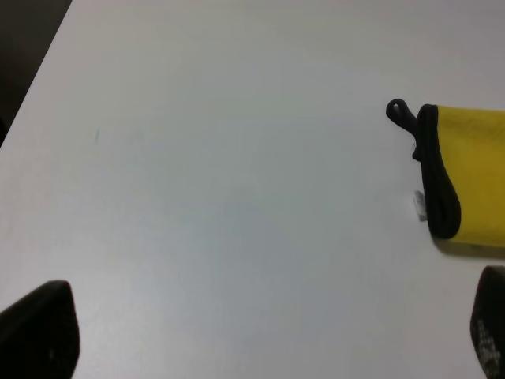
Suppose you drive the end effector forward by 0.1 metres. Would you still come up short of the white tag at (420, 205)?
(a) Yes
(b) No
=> a
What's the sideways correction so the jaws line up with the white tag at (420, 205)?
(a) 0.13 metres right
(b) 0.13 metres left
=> a
